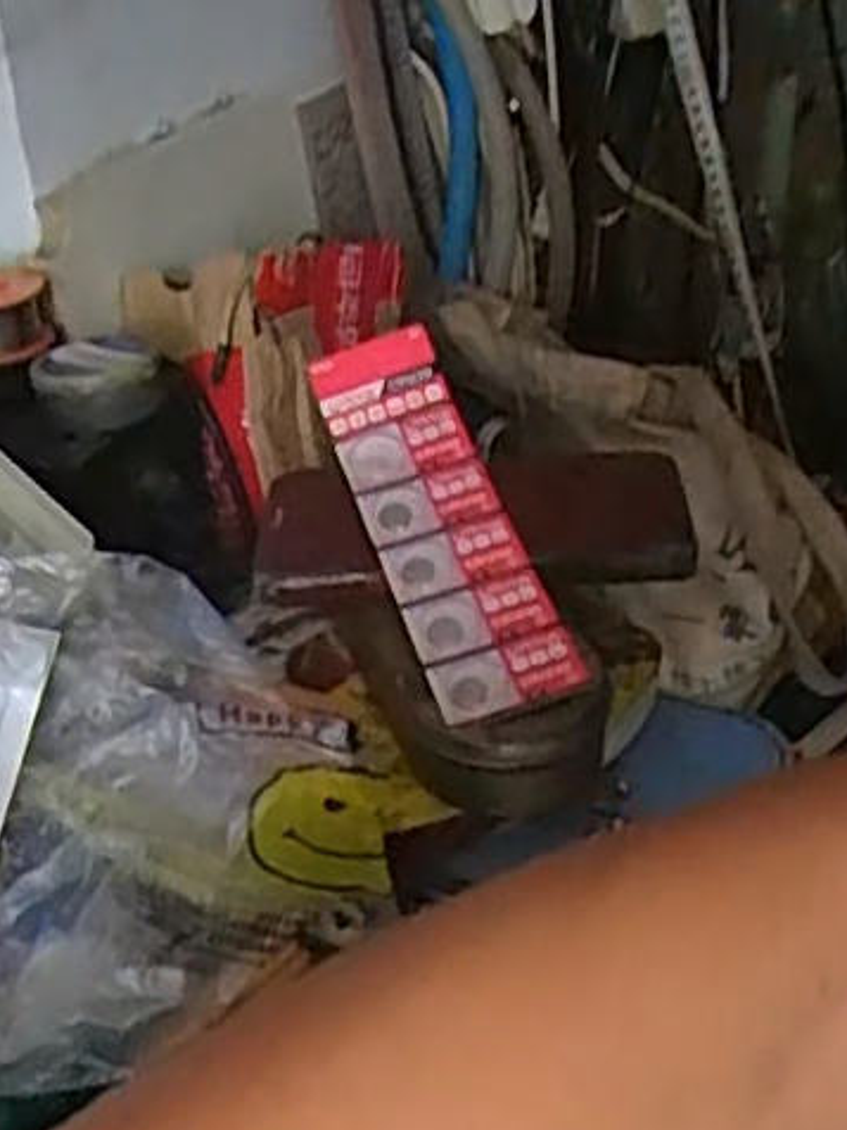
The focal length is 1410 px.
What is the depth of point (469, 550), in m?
0.52
